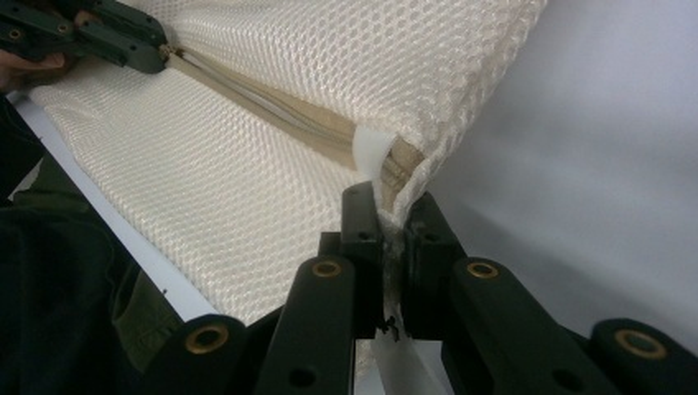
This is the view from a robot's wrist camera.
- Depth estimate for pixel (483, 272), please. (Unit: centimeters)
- Its depth is about 7.2 centimeters.
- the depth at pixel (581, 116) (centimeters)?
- About 12.9 centimeters.
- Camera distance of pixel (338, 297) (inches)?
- Approximately 2.6 inches.
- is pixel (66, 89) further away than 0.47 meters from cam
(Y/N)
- N
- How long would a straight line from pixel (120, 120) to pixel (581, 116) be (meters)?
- I get 0.241 meters.
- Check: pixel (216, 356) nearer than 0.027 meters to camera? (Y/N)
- N
